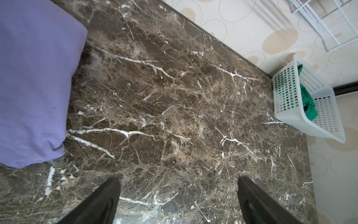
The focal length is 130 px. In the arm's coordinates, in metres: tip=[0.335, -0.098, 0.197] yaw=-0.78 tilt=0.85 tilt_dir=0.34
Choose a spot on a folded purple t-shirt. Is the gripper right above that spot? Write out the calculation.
Folded purple t-shirt: at (35, 87)
Spot straight below the gripper: (137, 162)
Error right in the picture ≈ -0.156 m
Error up in the picture ≈ 0.103 m
Picture right, in the arm's axes = (cos(yaw), sin(yaw)) = (cos(-0.78), sin(-0.78)) = (0.711, -0.703)
Picture up, in the arm's axes = (-sin(yaw), cos(yaw)) = (0.703, 0.711)
Move = error right × picture right + error up × picture up = -0.156 × (0.711, -0.703) + 0.103 × (0.703, 0.711) = (-0.039, 0.183) m
Goal = tip + move = (0.335, -0.098) + (-0.039, 0.183) = (0.296, 0.085) m
Distance to move = √((-0.039)² + 0.183²) = 0.187 m
Lined up (within 0.02 m)? 0.187 ≥ 0.02, so no
